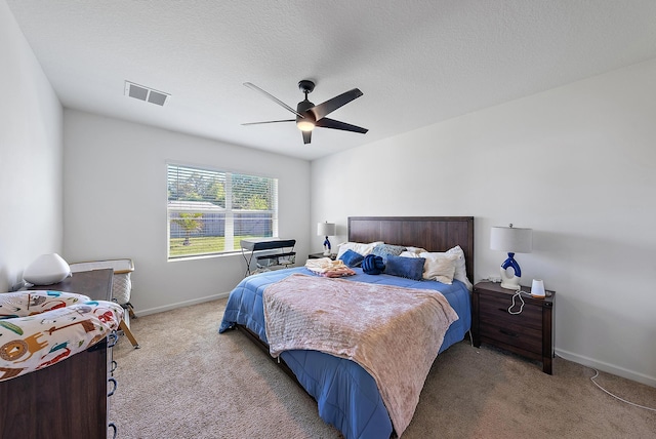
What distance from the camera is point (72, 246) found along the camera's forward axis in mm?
2902

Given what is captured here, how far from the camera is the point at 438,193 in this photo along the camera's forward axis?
3266mm

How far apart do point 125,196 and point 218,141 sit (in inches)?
58.8

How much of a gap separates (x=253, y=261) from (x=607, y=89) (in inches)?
187

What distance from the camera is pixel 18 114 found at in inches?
67.9

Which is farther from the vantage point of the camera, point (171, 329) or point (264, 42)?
point (171, 329)

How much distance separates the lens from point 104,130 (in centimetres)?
306

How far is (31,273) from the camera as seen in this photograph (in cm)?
171

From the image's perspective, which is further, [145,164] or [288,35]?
[145,164]

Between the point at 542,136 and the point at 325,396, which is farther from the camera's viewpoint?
the point at 542,136

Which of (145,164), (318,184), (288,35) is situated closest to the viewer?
(288,35)

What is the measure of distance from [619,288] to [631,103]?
156 cm

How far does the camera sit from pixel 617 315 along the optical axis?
2133mm

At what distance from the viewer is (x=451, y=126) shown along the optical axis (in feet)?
10.3

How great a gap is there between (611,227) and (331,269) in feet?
8.59

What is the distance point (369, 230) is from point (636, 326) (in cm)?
283

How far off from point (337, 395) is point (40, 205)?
291 centimetres

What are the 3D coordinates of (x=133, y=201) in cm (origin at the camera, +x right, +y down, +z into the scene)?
(-256, -24, 328)

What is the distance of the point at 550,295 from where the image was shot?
230 centimetres

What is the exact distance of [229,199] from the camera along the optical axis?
4.18 metres

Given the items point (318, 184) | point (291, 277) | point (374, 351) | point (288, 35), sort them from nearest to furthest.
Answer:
point (374, 351), point (288, 35), point (291, 277), point (318, 184)

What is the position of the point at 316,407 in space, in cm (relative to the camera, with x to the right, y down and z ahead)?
(-8, 133, 176)

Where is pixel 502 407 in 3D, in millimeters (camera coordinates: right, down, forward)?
(1226, 1320, 1747)
